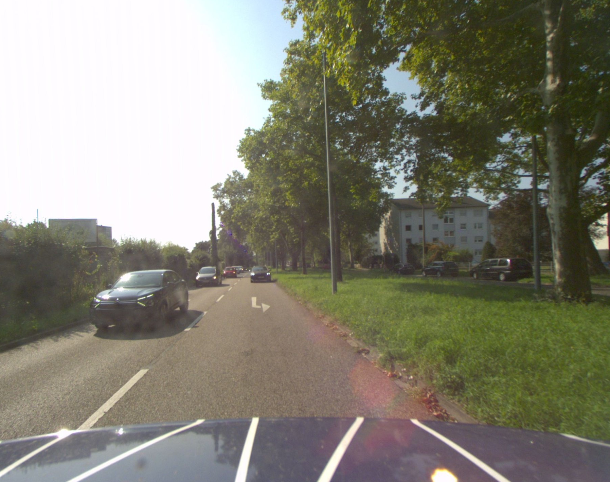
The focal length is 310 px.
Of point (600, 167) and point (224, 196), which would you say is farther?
point (224, 196)

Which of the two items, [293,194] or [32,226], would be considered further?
[293,194]

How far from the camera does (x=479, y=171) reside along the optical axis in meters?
30.6

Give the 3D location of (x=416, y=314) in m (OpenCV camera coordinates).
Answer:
(2.46, 1.70, 7.52)

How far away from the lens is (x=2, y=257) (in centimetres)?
754

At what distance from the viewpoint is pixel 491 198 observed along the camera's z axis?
33728 millimetres

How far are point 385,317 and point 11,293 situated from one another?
34.7ft

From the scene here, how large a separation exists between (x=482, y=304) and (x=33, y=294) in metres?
13.0

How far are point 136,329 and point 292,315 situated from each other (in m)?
4.59

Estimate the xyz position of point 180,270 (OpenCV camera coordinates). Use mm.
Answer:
(-10272, 2414, 23806)

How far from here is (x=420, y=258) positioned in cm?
5209

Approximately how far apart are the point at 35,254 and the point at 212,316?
5.96 meters

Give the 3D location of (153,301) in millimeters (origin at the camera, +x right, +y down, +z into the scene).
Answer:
(-3854, 1503, 7182)

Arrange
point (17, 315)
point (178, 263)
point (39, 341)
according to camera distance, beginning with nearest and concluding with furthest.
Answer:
point (39, 341)
point (17, 315)
point (178, 263)

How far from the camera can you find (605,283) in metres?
20.0

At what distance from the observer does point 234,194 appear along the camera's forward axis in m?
45.8

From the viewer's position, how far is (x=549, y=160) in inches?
379

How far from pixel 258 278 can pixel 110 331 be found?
61.1 ft

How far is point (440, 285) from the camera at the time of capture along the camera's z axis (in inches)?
586

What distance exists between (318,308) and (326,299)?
1175 millimetres

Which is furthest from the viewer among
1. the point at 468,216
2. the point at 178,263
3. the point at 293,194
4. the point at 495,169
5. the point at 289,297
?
the point at 468,216

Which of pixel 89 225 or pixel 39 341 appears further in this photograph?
pixel 89 225

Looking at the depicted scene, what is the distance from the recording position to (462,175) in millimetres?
33980
